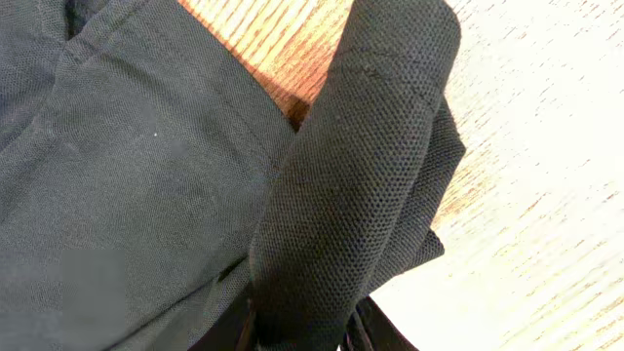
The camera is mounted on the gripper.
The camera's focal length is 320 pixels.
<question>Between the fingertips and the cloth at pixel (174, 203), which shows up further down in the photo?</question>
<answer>the fingertips</answer>
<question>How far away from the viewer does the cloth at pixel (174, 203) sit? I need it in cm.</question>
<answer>about 14.1 cm</answer>
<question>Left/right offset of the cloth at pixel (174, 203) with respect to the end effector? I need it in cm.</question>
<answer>left 6.1 cm</answer>
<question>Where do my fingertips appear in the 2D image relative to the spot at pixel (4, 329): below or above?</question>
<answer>above</answer>
